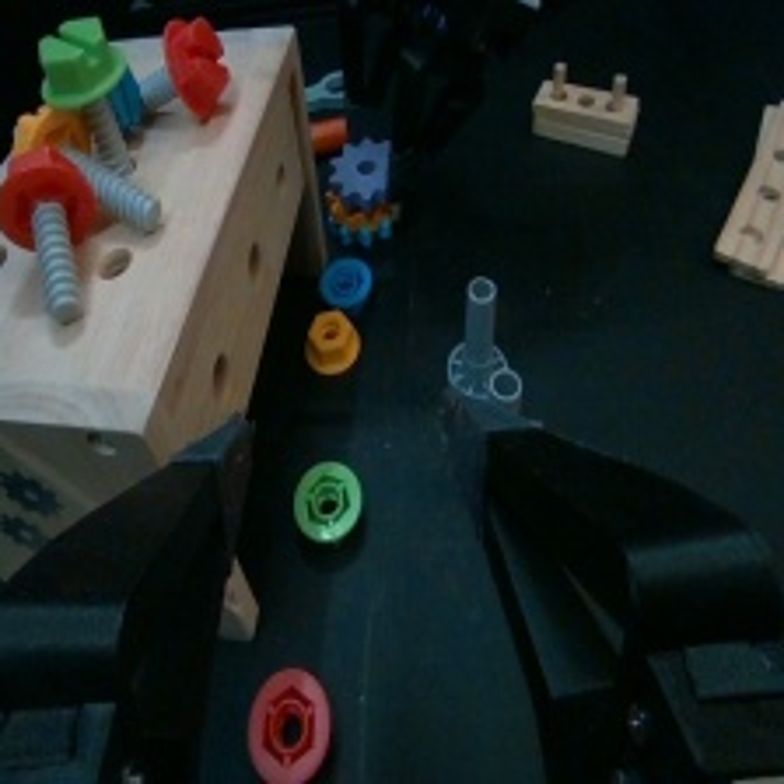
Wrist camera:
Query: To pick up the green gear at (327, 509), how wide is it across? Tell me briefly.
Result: The green gear at (327, 509) measures 3.1 centimeters across.
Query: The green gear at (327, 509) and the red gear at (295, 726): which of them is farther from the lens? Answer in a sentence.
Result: Comparing how far the green gear at (327, 509) and the red gear at (295, 726) are from the camera, the farther is the green gear.
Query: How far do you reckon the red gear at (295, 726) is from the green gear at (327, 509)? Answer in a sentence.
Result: The segment joining the red gear at (295, 726) and the green gear at (327, 509) has a length of 7.2 centimeters.
